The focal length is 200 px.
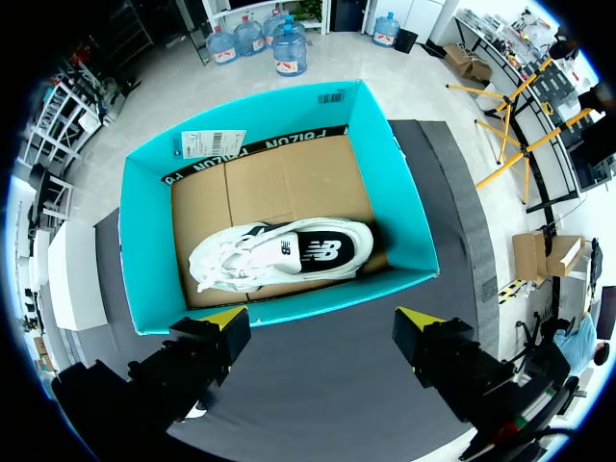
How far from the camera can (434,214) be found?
366 mm

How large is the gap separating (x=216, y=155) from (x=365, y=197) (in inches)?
11.34

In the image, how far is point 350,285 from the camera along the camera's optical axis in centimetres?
28.6

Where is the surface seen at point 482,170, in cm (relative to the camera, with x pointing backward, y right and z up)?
(-124.2, 134.8, 55.6)

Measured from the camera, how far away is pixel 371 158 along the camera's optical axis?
29.4 cm

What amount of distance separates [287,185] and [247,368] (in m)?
0.359

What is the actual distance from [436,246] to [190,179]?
1.713 ft

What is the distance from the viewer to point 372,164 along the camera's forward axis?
0.297 meters

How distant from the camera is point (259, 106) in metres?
0.236

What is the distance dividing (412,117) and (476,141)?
692 mm

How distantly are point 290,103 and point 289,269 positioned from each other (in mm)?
237

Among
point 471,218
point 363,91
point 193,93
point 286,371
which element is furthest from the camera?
point 193,93

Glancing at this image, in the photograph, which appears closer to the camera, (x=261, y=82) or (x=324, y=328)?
(x=324, y=328)

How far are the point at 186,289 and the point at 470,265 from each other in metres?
0.592

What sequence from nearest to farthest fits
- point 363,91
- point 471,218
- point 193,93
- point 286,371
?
point 363,91, point 286,371, point 471,218, point 193,93

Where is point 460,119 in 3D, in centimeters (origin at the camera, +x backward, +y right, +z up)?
(-130.6, 127.0, 107.8)

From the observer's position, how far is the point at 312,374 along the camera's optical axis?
12.45 inches

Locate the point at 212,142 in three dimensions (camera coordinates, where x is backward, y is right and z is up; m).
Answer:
(-0.278, -0.186, 0.158)

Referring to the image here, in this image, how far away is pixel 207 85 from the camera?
4.149 feet

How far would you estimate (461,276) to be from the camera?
0.351 meters

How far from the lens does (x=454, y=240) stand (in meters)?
0.361

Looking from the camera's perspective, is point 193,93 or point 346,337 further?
point 193,93

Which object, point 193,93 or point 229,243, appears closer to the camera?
point 229,243
